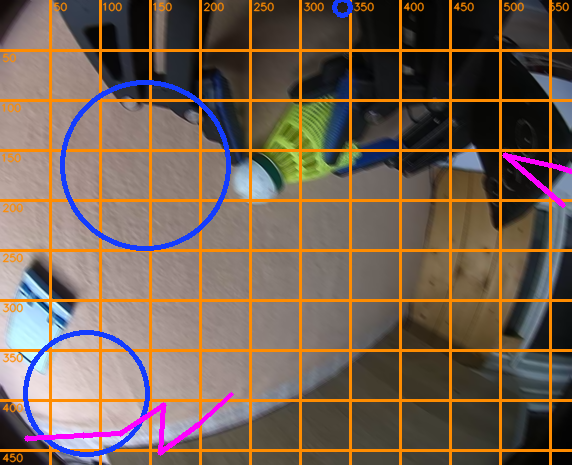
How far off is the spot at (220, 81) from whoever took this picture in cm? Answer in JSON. {"result_cm": 6.4}
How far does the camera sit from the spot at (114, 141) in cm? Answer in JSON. {"result_cm": 7.2}
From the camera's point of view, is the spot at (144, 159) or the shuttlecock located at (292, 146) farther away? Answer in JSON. {"result": "shuttlecock located at (292, 146)"}
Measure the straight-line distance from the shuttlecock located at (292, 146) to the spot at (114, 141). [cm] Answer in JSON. {"result_cm": 9.0}
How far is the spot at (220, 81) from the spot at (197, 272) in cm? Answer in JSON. {"result_cm": 9.1}
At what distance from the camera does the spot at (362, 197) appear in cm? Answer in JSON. {"result_cm": 19.7}
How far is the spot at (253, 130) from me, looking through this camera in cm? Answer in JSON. {"result_cm": 11.7}
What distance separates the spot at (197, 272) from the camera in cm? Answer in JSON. {"result_cm": 10.8}
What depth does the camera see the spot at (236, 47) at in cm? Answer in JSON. {"result_cm": 10.0}
